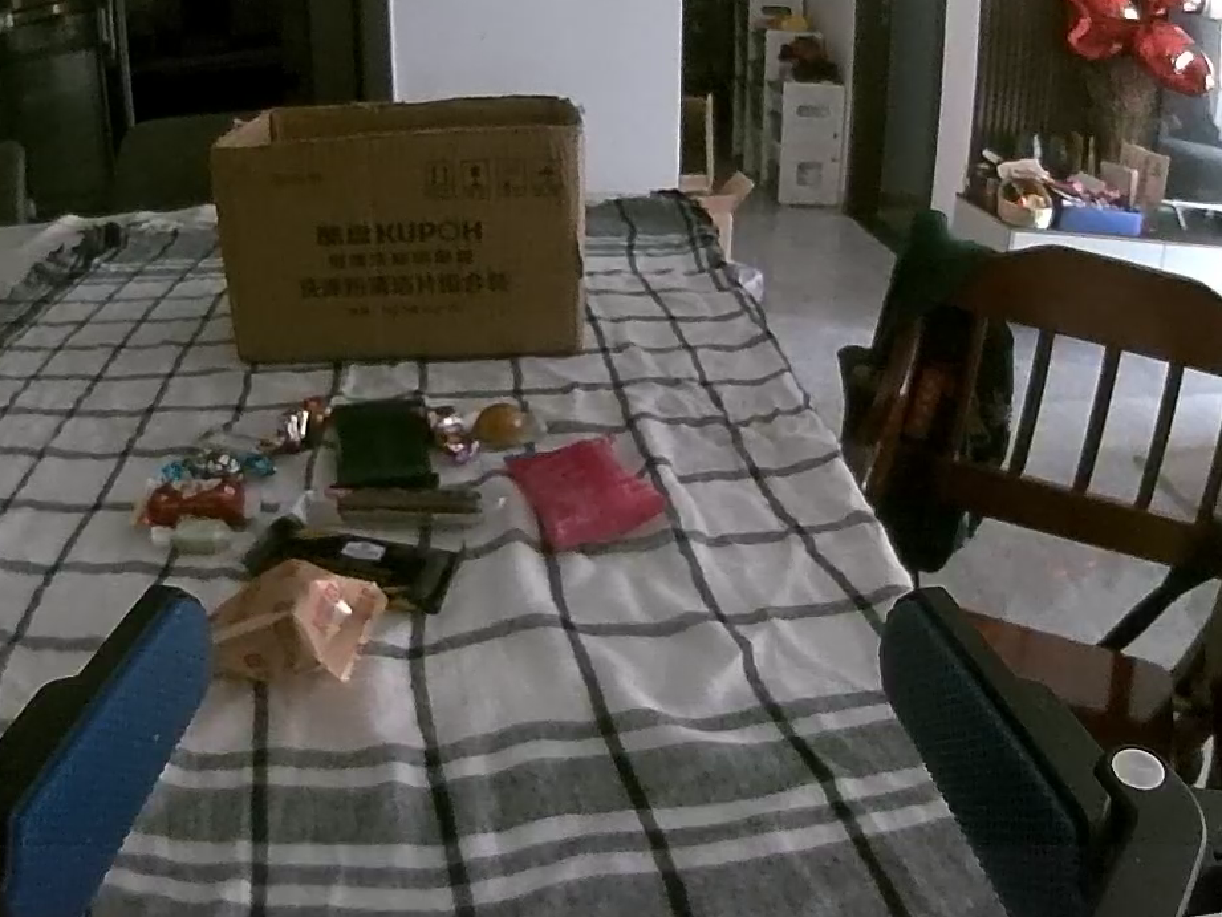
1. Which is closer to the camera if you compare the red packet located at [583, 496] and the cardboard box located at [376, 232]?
the red packet
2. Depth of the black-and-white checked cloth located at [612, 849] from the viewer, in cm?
approx. 20.9 centimeters
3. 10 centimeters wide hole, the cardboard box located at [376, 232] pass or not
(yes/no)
no
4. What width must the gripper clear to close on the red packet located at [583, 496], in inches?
approx. 1.7 inches
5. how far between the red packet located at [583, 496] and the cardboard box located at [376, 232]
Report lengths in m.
approx. 0.220 meters
